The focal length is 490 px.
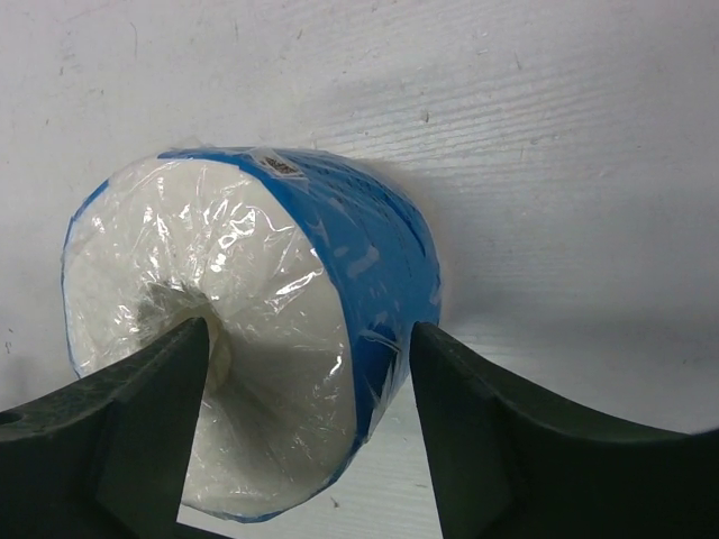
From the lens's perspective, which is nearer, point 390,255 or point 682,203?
point 390,255

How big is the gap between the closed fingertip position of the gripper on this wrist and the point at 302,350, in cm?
2.8

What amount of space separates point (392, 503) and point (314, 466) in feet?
0.424

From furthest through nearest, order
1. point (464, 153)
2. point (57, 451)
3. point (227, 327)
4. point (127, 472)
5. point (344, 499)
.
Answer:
point (344, 499)
point (464, 153)
point (227, 327)
point (127, 472)
point (57, 451)

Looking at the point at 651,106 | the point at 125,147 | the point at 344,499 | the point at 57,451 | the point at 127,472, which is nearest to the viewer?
the point at 57,451

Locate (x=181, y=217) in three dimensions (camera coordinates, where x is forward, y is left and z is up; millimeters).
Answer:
(126, 47, 14)

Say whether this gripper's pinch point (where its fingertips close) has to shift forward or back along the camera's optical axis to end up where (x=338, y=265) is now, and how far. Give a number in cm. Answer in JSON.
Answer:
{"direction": "back", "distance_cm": 3.0}

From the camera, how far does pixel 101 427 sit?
7.2 centimetres

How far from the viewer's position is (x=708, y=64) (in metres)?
0.166

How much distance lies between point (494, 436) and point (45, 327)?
0.343 meters

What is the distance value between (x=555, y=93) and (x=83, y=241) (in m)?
0.170

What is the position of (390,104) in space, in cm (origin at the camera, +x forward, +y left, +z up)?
(20.8, -1.3, 7.0)

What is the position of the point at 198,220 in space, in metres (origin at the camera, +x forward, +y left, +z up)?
(0.124, 0.042, 0.013)

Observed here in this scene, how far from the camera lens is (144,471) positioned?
0.294 feet

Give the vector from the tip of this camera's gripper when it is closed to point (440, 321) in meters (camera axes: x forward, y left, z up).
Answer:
(0.065, -0.050, -0.004)

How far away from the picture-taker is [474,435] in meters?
0.093

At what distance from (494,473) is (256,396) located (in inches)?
2.65

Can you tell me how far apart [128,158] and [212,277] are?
186mm

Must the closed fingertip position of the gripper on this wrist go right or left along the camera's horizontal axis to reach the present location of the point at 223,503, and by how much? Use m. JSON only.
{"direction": "left", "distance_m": 0.025}

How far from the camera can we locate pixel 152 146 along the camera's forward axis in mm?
262

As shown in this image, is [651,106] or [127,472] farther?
[651,106]

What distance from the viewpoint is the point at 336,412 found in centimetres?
12.1

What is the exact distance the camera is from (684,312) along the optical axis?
0.179m

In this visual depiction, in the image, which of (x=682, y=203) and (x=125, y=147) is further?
(x=125, y=147)

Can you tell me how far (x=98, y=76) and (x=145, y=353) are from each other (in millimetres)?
233

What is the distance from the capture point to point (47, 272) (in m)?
0.314

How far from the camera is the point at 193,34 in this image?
240mm
